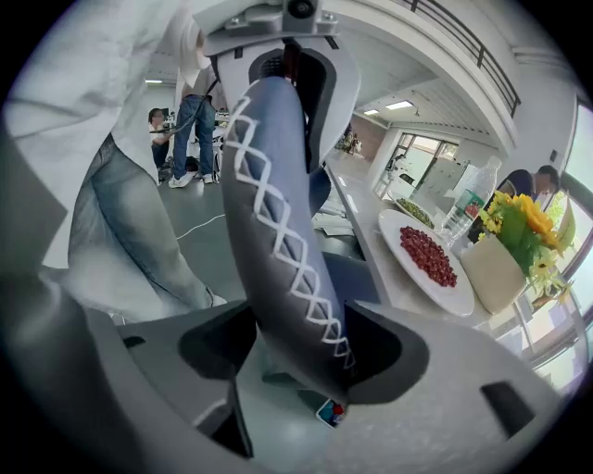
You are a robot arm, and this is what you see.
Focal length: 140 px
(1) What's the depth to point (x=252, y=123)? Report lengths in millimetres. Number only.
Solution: 75
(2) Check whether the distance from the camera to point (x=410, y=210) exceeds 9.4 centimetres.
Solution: Yep.
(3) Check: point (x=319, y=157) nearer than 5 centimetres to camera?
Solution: Nope.
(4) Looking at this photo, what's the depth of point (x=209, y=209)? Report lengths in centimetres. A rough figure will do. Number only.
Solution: 121
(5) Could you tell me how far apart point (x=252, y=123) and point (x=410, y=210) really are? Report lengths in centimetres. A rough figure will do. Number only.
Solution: 29
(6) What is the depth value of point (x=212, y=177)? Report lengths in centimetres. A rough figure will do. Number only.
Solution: 152
